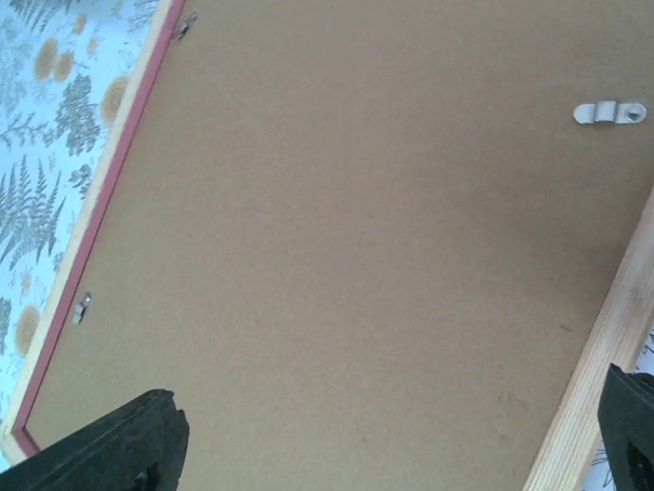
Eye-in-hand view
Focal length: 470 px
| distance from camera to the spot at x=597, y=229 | 0.154 metres |
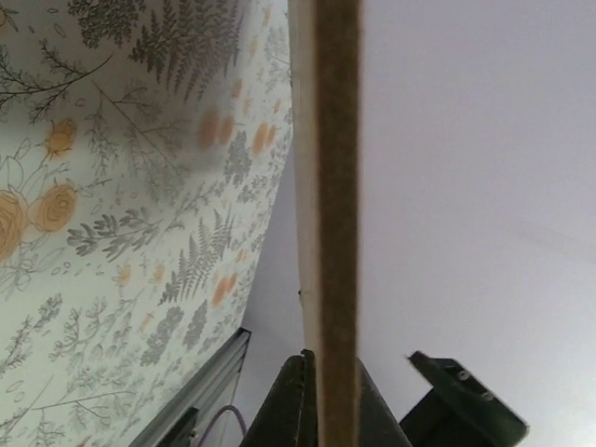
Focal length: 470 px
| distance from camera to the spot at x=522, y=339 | 0.716 metres |
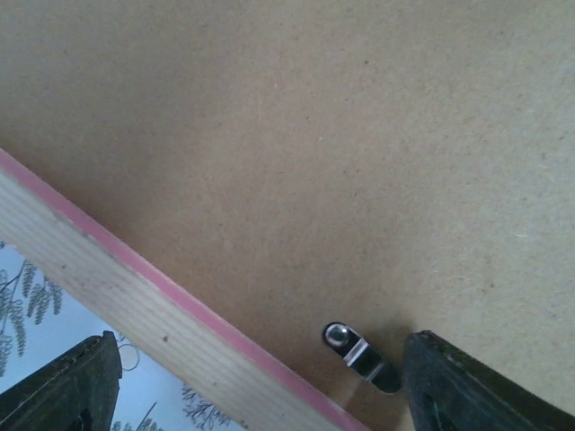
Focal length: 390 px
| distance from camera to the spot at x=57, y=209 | 0.097 metres |
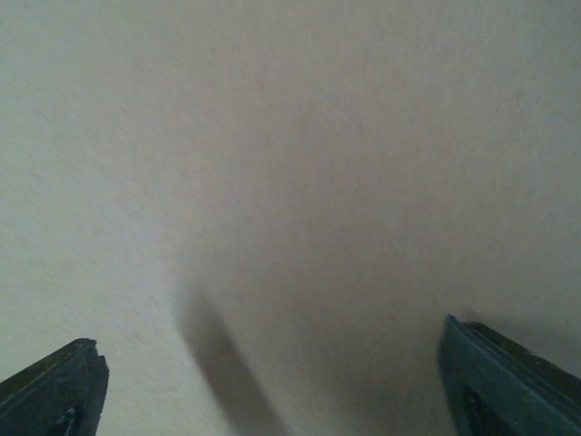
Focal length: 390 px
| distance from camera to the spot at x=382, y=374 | 0.112 metres |
